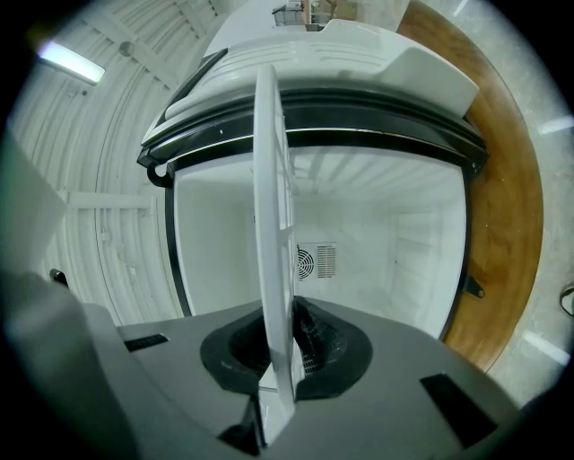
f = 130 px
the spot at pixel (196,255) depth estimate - 178 millimeters.
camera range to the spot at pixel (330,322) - 67 millimeters.
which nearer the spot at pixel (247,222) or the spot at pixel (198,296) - The spot at pixel (198,296).
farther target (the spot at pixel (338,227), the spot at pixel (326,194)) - The spot at pixel (338,227).
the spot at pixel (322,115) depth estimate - 89 millimeters.
